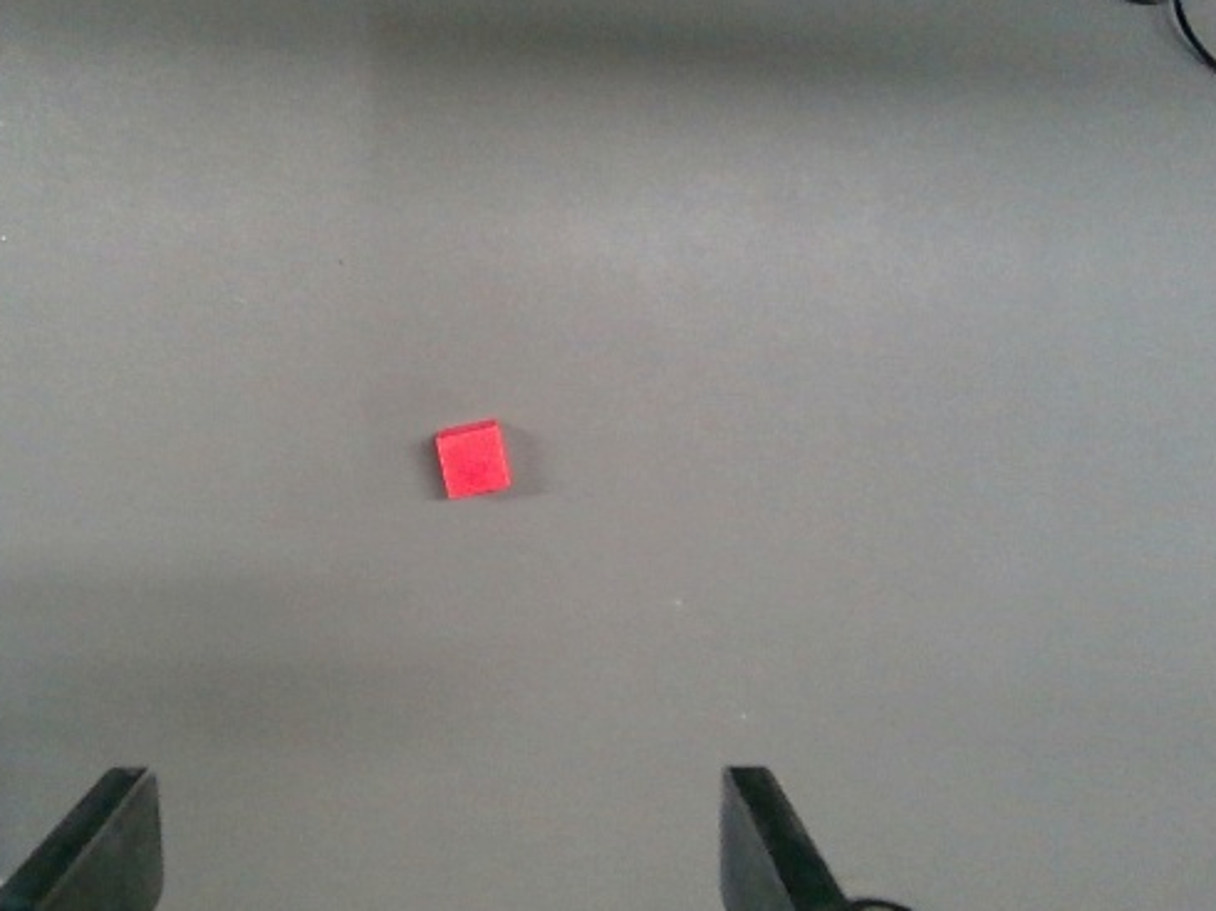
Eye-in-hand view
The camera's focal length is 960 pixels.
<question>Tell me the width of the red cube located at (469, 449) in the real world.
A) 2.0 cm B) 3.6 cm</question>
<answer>B)</answer>
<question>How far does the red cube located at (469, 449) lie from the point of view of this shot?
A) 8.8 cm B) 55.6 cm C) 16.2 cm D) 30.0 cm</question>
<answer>B)</answer>
